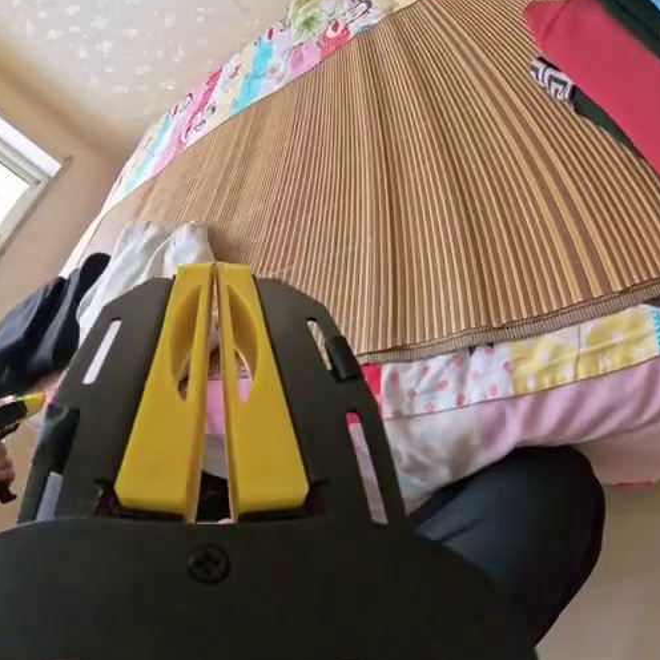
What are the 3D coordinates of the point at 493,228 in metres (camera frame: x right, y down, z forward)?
(0.164, -0.092, 0.354)

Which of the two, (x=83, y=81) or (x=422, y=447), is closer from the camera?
(x=422, y=447)

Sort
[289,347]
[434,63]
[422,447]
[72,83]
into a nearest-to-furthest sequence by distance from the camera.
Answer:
1. [289,347]
2. [422,447]
3. [434,63]
4. [72,83]

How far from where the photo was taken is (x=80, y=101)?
148.4 centimetres

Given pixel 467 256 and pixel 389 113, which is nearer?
pixel 467 256

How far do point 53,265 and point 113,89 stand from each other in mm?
1026

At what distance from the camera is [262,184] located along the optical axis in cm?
64.6

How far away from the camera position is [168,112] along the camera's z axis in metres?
1.573

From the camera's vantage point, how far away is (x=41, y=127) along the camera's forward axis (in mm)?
1477

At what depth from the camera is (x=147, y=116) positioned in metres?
1.609

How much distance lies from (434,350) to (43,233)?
204.8cm

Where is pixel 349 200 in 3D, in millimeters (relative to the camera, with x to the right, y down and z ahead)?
(31, -169, 485)

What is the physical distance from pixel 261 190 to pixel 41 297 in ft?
2.717

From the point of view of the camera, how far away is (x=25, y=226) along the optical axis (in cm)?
145.3

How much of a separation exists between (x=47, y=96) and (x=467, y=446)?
2469mm

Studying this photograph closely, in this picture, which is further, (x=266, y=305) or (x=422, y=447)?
(x=422, y=447)

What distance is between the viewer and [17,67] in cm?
122.0

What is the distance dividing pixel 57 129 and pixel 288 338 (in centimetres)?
241.7

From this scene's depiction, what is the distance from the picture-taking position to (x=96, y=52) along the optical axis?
1246 millimetres

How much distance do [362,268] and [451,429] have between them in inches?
7.63

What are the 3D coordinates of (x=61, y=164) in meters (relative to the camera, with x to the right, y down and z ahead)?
(-1.474, -0.938, 1.581)

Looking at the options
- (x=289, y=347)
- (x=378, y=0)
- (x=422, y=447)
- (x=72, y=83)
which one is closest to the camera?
(x=289, y=347)

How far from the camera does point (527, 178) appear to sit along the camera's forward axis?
0.353m
